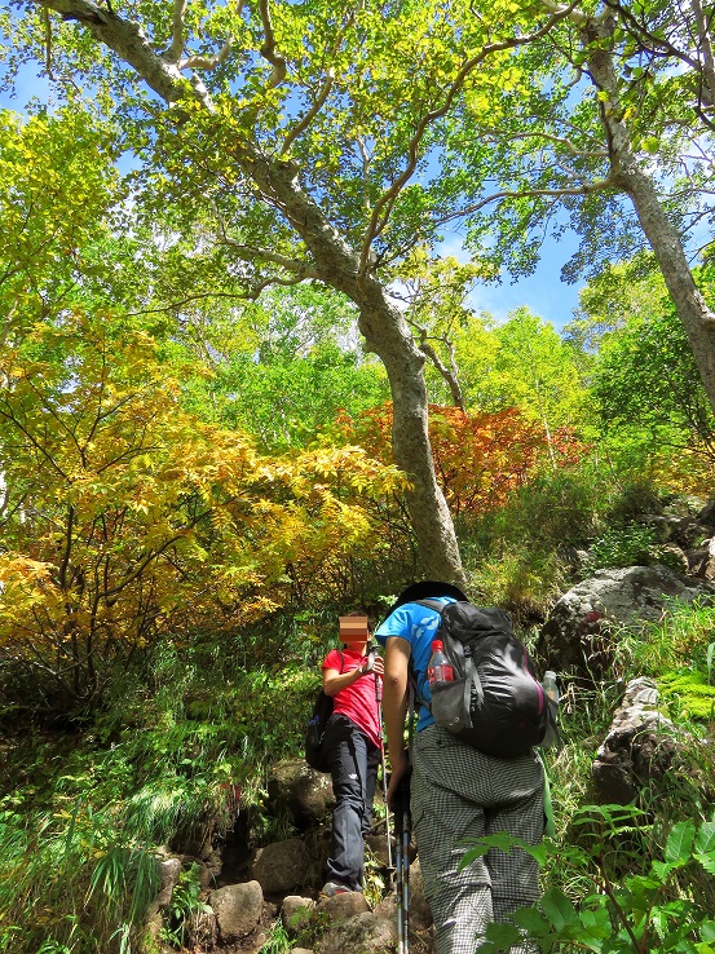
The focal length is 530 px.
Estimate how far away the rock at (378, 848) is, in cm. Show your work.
Edges: (381, 833), (381, 864)
Actual size ~ 20.7 cm
Apparent size = 864 - 833 = 31 px
Depth = focal length * actual size / apparent size = 530 * 20.7 / 31 = 353.9 cm
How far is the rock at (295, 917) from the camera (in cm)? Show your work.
Edges: (296, 895), (296, 934)
Actual size ~ 21.4 cm
Apparent size = 934 - 895 = 39 px
Depth = focal length * actual size / apparent size = 530 * 21.4 / 39 = 290.8 cm
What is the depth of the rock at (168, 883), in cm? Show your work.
Edges: (169, 857), (166, 906)
Actual size ~ 28.2 cm
Apparent size = sqrt((169 - 166)**2 + (906 - 857)**2) = 49 px
Depth = focal length * actual size / apparent size = 530 * 28.2 / 49 = 305.0 cm
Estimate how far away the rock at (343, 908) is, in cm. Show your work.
Edges: (318, 913), (368, 903)
Actual size ~ 27.2 cm
Apparent size = sqrt((368 - 318)**2 + (913 - 903)**2) = 51 px
Depth = focal length * actual size / apparent size = 530 * 27.2 / 51 = 282.7 cm
